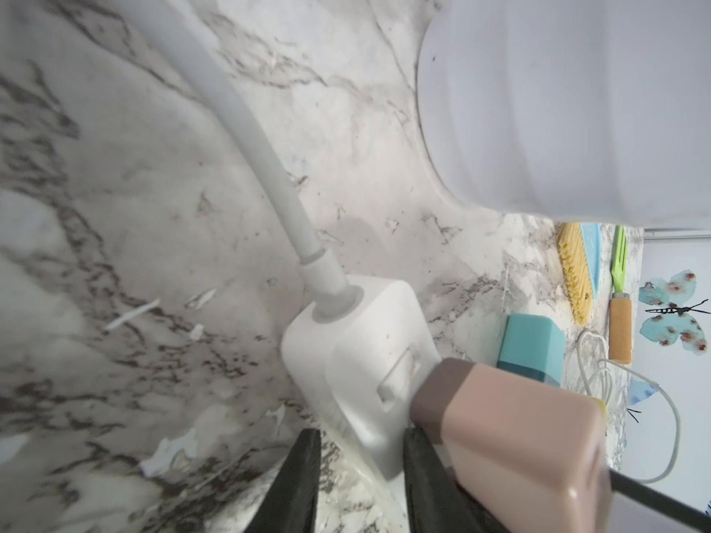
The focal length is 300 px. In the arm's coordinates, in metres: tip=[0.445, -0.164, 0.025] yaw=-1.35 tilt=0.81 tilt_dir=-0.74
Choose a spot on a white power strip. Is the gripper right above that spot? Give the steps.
White power strip: pixel (356, 350)
Where the gripper would land: (357, 440)
Offset right in the picture ≈ -0.010 m
Offset up in the picture ≈ 0.031 m
Picture right, in the arm's axes = (cos(yaw), sin(yaw)) = (cos(-1.35), sin(-1.35)) = (0.219, -0.976)
Picture up, in the arm's axes = (-sin(yaw), cos(yaw)) = (0.976, 0.219)
Move = offset right * picture right + offset up * picture up = -0.010 * (0.219, -0.976) + 0.031 * (0.976, 0.219) = (0.028, 0.017) m
New position = tip + move = (0.445, -0.164) + (0.028, 0.017) = (0.473, -0.147) m
Distance to move = sqrt(0.028^2 + 0.017^2) = 0.033 m
Lined up (within 0.02 m)? 0.033 >= 0.02, so no
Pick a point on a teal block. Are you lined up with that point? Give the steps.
Teal block: pixel (531, 346)
Where the gripper would land: (357, 440)
Offset right in the picture ≈ 0.139 m
Offset up in the picture ≈ 0.004 m
Picture right, in the arm's axes = (cos(yaw), sin(yaw)) = (cos(-1.35), sin(-1.35)) = (0.219, -0.976)
Picture up, in the arm's axes = (-sin(yaw), cos(yaw)) = (0.976, 0.219)
Move = offset right * picture right + offset up * picture up = 0.139 * (0.219, -0.976) + 0.004 * (0.976, 0.219) = (0.034, -0.135) m
New position = tip + move = (0.445, -0.164) + (0.034, -0.135) = (0.479, -0.299) m
Distance to move = sqrt(0.034^2 + (-0.135)^2) = 0.139 m
Lined up (within 0.02 m)? 0.139 >= 0.02, so no
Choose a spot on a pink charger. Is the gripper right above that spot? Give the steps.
Pink charger: pixel (517, 442)
Where the gripper would land: (357, 440)
Offset right in the picture ≈ 0.017 m
Offset up in the picture ≈ 0.011 m
Picture right, in the arm's axes = (cos(yaw), sin(yaw)) = (cos(-1.35), sin(-1.35)) = (0.219, -0.976)
Picture up, in the arm's axes = (-sin(yaw), cos(yaw)) = (0.976, 0.219)
Move = offset right * picture right + offset up * picture up = 0.017 * (0.219, -0.976) + 0.011 * (0.976, 0.219) = (0.014, -0.014) m
New position = tip + move = (0.445, -0.164) + (0.014, -0.014) = (0.459, -0.178) m
Distance to move = sqrt(0.014^2 + (-0.014)^2) = 0.01980 m
Lined up (within 0.02 m)? 0.01980 < 0.02, so yes
